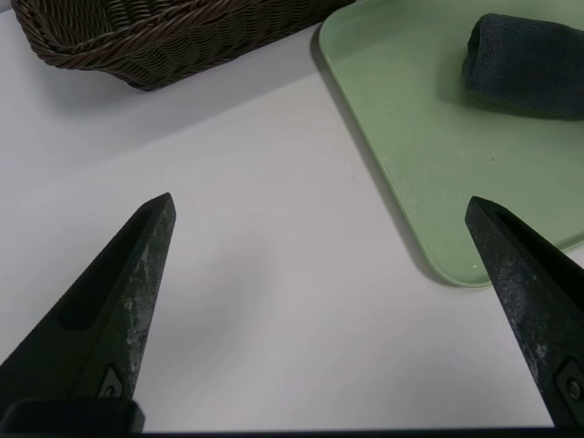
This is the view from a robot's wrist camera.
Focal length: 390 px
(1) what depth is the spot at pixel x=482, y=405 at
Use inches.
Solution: 11 in.
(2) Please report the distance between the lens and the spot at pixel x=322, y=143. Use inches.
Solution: 13 in.
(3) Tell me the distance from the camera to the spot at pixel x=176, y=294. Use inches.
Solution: 12 in.
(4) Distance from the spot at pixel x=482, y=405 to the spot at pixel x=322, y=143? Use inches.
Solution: 9 in.
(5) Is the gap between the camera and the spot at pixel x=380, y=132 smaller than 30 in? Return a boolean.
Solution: True
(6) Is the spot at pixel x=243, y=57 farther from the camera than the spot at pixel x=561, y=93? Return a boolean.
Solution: True
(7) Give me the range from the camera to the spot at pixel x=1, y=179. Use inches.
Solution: 14 in.
